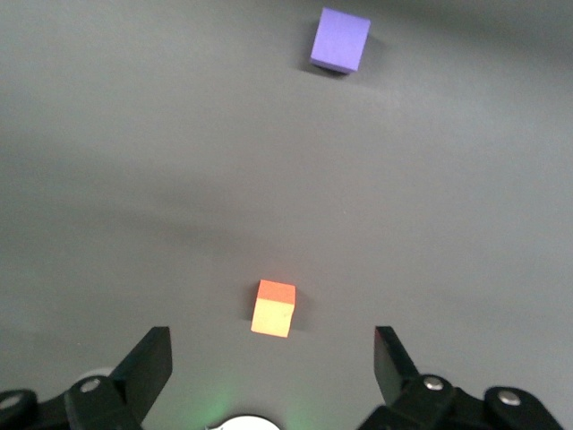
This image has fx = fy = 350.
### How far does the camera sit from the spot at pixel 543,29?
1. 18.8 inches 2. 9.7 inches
1.

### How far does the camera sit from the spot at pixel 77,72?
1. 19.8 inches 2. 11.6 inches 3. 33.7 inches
1.

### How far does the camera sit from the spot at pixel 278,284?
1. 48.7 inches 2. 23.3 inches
2.

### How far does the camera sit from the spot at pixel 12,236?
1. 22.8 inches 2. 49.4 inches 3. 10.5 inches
1.

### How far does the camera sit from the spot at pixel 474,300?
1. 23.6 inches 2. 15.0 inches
1.

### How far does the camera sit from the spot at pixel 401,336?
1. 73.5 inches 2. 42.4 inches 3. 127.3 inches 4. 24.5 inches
4.

